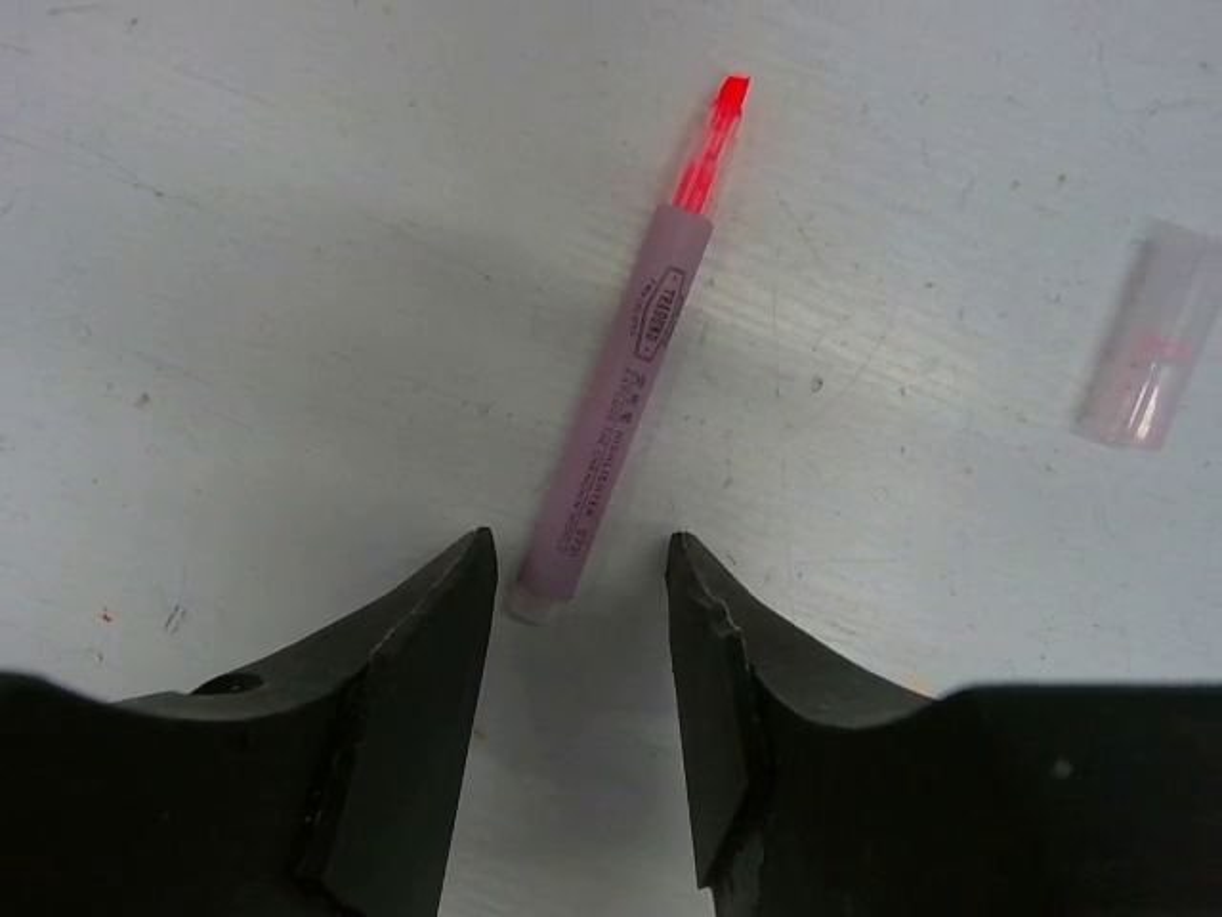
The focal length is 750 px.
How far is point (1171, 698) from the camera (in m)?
0.034
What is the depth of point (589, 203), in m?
0.139
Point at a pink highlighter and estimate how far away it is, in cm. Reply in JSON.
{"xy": [621, 362], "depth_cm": 13.8}
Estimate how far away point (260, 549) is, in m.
0.150
